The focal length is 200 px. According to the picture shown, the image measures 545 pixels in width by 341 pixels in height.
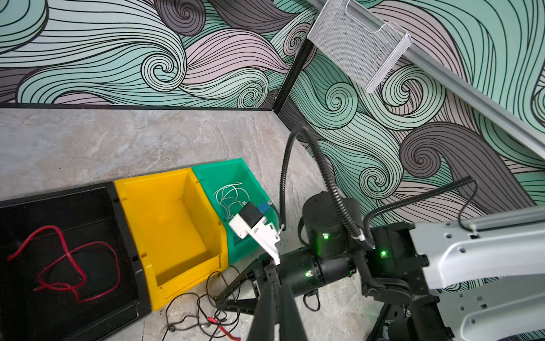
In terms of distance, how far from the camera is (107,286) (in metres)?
0.287

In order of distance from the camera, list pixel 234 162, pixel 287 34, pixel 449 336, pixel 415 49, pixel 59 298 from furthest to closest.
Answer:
1. pixel 287 34
2. pixel 415 49
3. pixel 234 162
4. pixel 449 336
5. pixel 59 298

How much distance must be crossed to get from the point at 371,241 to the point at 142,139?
511mm

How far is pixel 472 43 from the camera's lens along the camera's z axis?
19.56 inches

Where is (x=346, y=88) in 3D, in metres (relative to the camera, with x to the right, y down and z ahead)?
(0.260, -0.268, 0.725)

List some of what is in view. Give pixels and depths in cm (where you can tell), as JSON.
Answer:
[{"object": "white cable", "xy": [230, 193]}, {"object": "black bin", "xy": [126, 240], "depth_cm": 26.7}]

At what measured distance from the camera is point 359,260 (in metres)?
0.235

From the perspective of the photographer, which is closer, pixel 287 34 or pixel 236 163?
pixel 236 163

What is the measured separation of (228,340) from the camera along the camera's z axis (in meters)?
0.309

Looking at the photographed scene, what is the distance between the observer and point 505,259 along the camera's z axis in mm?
193

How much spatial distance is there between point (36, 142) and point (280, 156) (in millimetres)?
563

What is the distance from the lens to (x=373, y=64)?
22.78 inches

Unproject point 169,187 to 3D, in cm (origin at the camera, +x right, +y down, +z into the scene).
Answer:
(-19.3, 3.1, 38.2)

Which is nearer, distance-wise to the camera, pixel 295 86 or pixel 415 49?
pixel 415 49

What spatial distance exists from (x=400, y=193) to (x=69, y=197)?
796 mm

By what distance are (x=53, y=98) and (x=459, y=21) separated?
0.964 m

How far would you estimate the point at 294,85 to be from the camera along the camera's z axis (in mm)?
870

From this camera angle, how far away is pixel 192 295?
32.7 centimetres
